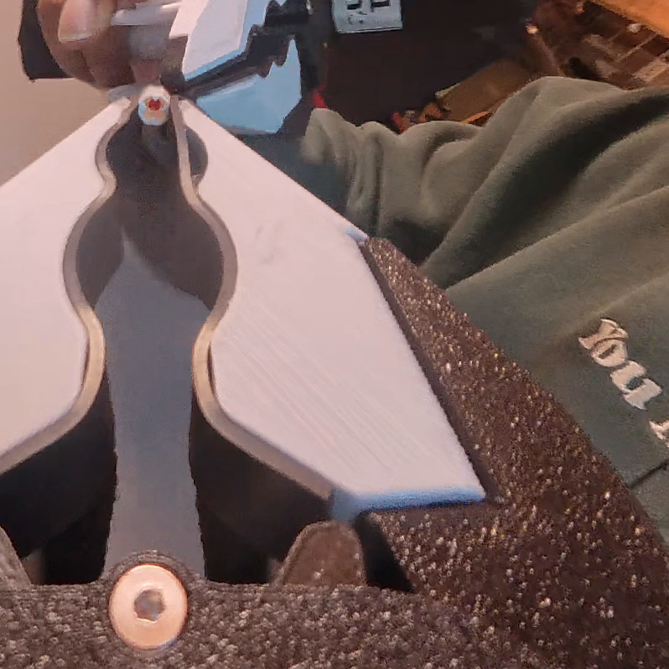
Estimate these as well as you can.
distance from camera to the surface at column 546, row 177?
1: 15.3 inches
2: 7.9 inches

1: 15.3 inches

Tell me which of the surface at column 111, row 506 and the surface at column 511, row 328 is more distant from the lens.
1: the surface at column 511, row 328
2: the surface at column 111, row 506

1: the surface at column 511, row 328

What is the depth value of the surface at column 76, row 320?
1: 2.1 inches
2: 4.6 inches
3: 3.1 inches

3: 3.1 inches

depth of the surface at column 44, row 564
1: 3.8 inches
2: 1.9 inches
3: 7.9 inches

3: 7.9 inches

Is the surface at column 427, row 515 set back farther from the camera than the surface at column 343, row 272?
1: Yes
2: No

2: No

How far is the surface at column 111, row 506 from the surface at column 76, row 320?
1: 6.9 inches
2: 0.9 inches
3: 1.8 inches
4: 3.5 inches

1: 6.9 inches

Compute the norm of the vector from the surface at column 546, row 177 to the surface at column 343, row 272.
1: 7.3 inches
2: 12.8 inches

2: 12.8 inches

